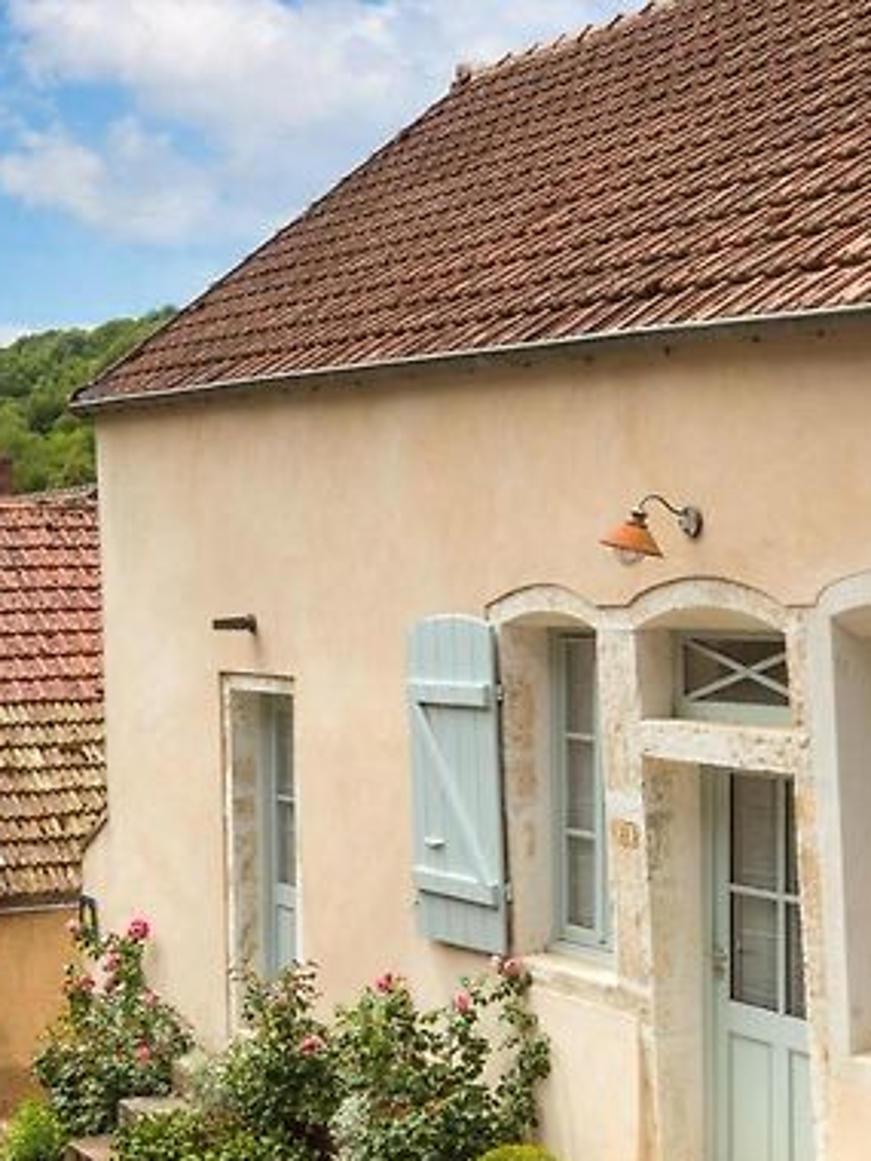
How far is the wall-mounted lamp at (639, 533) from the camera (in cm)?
777.3
